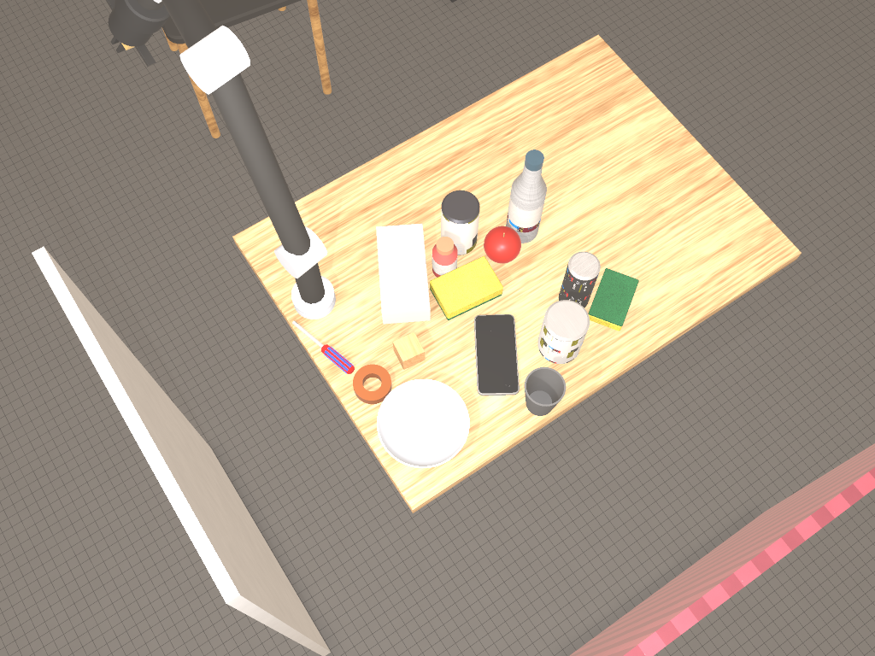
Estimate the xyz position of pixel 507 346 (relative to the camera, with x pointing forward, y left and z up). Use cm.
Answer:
(156.2, -12.1, -3.2)

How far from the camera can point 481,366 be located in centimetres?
154.7

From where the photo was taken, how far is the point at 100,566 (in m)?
2.32

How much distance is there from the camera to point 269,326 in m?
2.58

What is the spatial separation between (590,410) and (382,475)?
59.6cm

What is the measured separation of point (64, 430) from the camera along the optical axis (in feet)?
8.07

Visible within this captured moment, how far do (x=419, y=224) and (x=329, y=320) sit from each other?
0.769 feet

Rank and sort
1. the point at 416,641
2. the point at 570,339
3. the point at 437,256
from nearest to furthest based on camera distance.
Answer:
the point at 570,339
the point at 437,256
the point at 416,641

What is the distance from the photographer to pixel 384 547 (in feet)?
7.67

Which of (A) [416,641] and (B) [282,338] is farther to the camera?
(B) [282,338]

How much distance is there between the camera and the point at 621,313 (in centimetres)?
156.7

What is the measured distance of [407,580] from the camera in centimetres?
230.6

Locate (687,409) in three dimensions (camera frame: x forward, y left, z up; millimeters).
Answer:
(2489, -686, -224)

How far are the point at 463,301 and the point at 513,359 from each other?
5.23 inches

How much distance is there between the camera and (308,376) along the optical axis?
2523 millimetres

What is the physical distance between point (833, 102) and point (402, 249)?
6.403 feet

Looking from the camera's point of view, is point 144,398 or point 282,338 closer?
point 144,398
